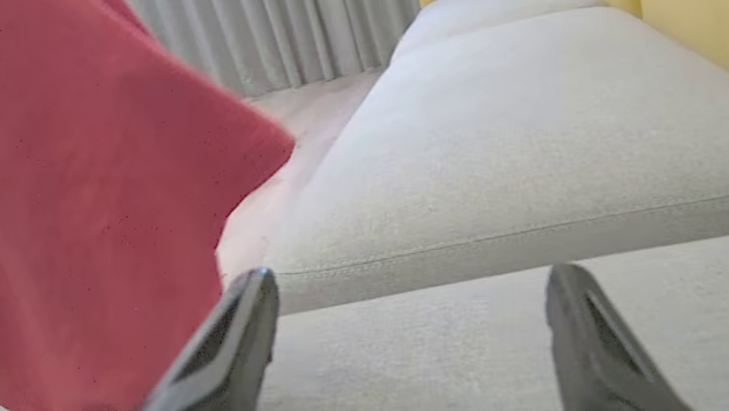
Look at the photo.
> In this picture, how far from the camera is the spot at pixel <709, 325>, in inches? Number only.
12.0
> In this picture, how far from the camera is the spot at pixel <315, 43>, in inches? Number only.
144.9
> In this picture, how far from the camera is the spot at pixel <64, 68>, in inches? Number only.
9.5
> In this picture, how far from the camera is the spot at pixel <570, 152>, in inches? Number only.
24.4
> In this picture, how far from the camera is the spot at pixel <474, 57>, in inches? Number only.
45.3
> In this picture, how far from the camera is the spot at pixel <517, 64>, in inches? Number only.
40.0
